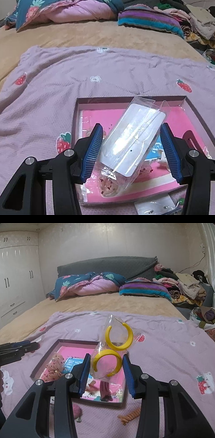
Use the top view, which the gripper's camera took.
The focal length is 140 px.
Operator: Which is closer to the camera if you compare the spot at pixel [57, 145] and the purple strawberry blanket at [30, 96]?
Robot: The spot at pixel [57, 145].
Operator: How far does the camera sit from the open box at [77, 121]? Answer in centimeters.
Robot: Approximately 30.4 centimeters.
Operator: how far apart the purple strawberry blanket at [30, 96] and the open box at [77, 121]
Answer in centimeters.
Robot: Approximately 15.5 centimeters.
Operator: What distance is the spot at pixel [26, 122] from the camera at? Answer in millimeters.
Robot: Approximately 284 millimeters.
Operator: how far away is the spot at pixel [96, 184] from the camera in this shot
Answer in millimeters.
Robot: Approximately 218 millimeters.
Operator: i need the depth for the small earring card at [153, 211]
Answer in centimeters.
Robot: Approximately 17.1 centimeters.
